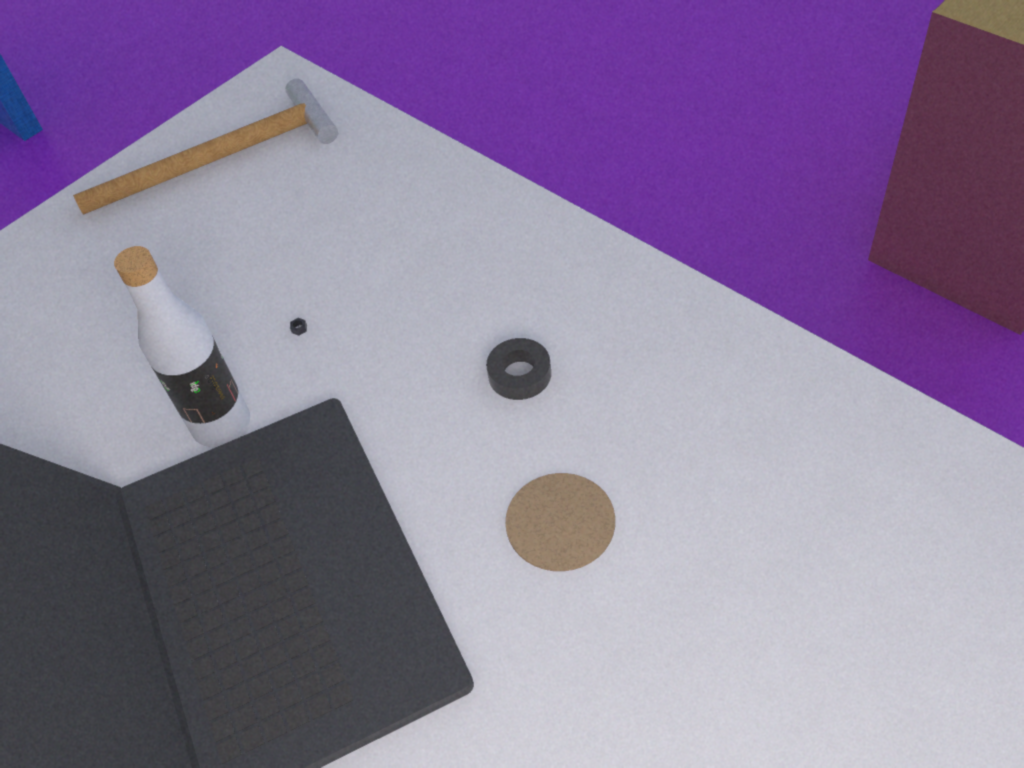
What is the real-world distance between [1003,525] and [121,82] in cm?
260.7

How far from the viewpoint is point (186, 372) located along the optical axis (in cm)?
92.6

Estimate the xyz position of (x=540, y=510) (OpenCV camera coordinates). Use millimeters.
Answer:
(26, 113, 936)

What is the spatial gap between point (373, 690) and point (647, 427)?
34.7 cm

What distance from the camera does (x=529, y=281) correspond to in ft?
3.645

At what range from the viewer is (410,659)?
854mm

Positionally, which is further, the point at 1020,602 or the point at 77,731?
the point at 1020,602

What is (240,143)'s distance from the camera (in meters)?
1.269

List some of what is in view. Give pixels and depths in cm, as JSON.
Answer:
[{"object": "hammer", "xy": [216, 149], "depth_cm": 126.0}, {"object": "coaster", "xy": [560, 522], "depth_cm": 92.7}]

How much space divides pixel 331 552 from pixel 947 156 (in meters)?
1.467

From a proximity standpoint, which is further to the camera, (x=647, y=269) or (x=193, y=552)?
(x=647, y=269)

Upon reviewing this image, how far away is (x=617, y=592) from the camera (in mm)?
886

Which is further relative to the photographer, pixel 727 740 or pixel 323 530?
pixel 323 530

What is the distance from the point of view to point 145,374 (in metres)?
1.081

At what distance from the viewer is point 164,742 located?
80.1 centimetres

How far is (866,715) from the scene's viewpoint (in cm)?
80.5

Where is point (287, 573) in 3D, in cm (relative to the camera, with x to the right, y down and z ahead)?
(-19.6, 16.5, 91.1)

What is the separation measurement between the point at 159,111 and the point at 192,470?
2.016 metres
